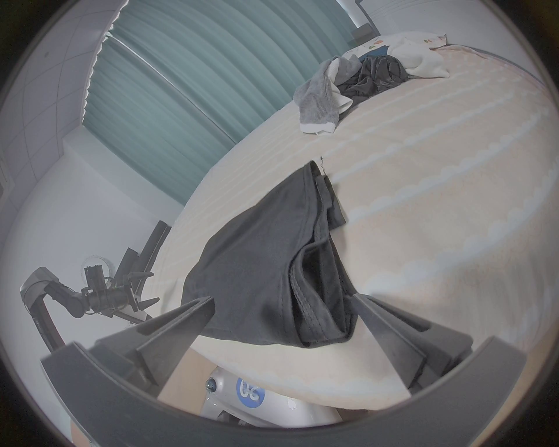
Prompt: From the viewpoint of this shot, is pixel (x=364, y=115) under 9.9 cm away?
[A] Yes [B] No
Response: B

Prompt: Along the viewing direction, how far away is pixel (x=165, y=145)?
[A] 156 cm [B] 601 cm [C] 306 cm
Response: A

Prompt: pixel (x=364, y=280) vs pixel (x=178, y=102), which is further away
[A] pixel (x=364, y=280) [B] pixel (x=178, y=102)
Response: B

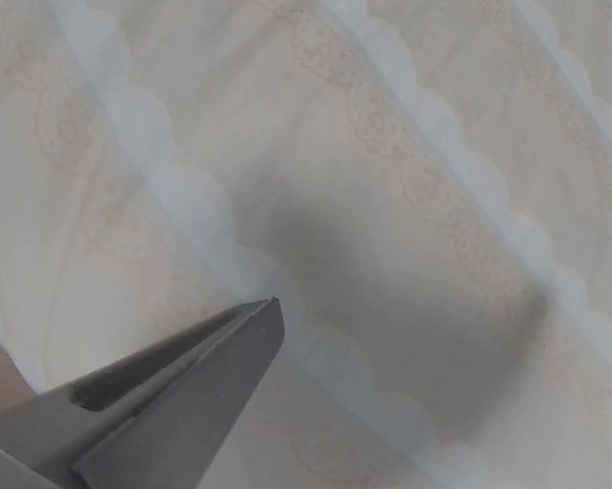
Prompt: From the viewpoint of this shot, is pixel (x=398, y=299) under 20 cm away?
[A] No [B] Yes
Response: B

Prompt: Along the viewing direction, how far away is pixel (x=447, y=463)?
[A] 7 cm [B] 13 cm [C] 9 cm
Response: B

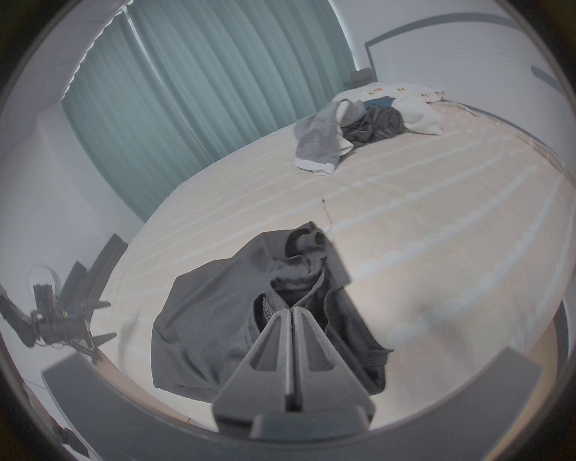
Prompt: From the viewpoint of this shot, is pixel (x=196, y=295) under 30 cm away?
[A] No [B] Yes
Response: B

Prompt: Along the viewing direction, how far away is pixel (x=371, y=210)?
[A] 21 cm [B] 30 cm
Response: A

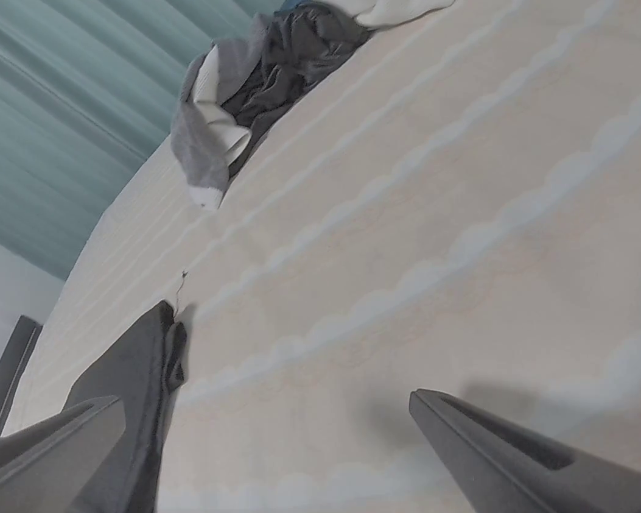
Prompt: From the viewpoint of this shot, is pixel (x=323, y=318) under 30 cm away?
[A] Yes [B] No
Response: A

Prompt: Along the viewing direction, how far away is pixel (x=300, y=254)?
[A] 22 cm [B] 10 cm
Response: A

